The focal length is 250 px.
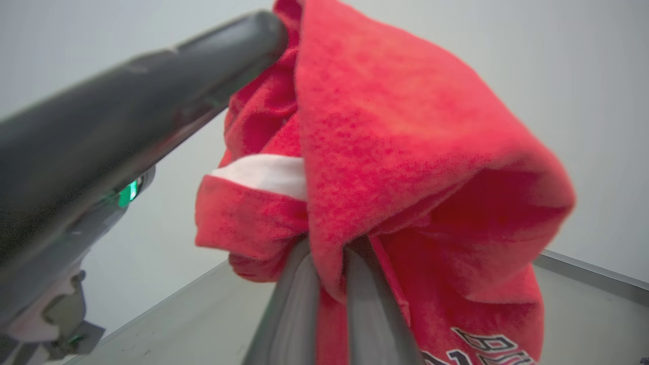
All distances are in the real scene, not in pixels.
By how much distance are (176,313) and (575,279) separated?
3.529ft

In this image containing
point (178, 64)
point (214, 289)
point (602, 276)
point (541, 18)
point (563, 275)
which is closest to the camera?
point (178, 64)

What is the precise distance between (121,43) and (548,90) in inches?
34.40

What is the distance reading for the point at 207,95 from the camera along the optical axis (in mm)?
64

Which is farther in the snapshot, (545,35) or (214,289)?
(214,289)

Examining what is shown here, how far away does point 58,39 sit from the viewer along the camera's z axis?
42.9 cm

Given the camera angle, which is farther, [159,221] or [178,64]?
[159,221]

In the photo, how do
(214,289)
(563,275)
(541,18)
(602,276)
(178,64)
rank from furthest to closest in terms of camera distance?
(214,289) → (563,275) → (602,276) → (541,18) → (178,64)

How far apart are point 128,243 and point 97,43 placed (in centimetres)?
44.0

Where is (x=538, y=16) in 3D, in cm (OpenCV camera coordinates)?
(40.4, -31.1, 44.7)

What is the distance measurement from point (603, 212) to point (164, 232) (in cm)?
101.5

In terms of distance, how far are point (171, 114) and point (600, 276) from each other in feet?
2.827

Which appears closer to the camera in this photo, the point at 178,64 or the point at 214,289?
the point at 178,64

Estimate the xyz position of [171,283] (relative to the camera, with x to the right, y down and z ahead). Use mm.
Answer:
(-434, 290, 696)

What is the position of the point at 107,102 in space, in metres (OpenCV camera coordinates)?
(-0.048, -0.018, 0.054)

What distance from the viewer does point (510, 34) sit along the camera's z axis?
48.8cm

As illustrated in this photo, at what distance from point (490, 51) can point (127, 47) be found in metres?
0.768

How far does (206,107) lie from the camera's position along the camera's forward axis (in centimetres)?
6.6

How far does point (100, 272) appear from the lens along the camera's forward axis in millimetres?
565

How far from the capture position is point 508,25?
484 mm

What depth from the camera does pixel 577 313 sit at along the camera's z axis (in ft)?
1.782

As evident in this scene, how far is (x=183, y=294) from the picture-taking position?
763 millimetres

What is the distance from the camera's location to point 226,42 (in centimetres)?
6.4
